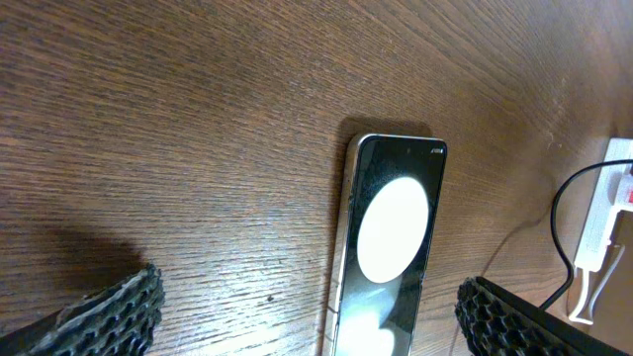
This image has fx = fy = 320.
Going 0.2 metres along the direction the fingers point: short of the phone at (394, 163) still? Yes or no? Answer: no
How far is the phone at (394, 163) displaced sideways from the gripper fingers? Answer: 4 centimetres right
